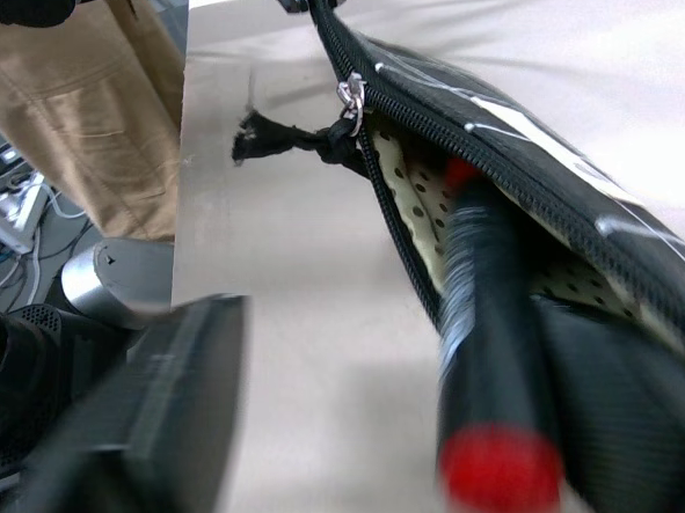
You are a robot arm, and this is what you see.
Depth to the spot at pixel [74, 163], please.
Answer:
Approximately 69.6 cm.
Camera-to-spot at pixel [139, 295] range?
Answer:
Approximately 38.1 cm.
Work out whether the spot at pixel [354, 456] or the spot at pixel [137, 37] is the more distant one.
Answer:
The spot at pixel [137, 37].
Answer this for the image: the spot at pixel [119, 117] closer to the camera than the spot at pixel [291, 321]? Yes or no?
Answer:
No.
